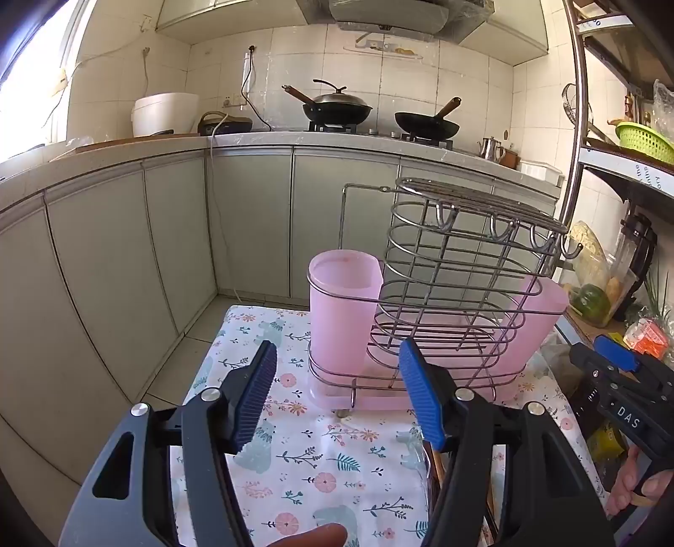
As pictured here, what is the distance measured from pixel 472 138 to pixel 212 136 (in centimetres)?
137.8

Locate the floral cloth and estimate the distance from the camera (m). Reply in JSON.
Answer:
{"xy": [303, 458], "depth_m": 0.210}

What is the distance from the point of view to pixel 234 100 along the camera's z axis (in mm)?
1201

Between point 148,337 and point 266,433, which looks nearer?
point 266,433

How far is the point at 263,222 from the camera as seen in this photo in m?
1.01

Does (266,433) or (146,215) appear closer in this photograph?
(266,433)

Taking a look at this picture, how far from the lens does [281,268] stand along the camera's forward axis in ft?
3.63

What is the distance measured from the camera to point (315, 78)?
114.0cm

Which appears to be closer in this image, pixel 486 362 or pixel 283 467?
pixel 283 467

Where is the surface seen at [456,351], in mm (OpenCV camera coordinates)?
(155, 96, 303)

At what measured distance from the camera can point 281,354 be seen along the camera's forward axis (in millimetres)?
328

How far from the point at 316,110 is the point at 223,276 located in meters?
0.87

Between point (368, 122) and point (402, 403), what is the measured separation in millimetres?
1428

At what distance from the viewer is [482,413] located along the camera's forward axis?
0.06 metres

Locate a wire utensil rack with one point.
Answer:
[446, 303]

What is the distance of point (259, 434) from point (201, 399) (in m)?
0.20

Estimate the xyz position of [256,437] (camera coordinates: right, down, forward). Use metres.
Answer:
(-0.083, 0.166, 0.224)

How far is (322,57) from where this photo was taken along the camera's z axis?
107.0 cm

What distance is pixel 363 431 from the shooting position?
24.3 cm
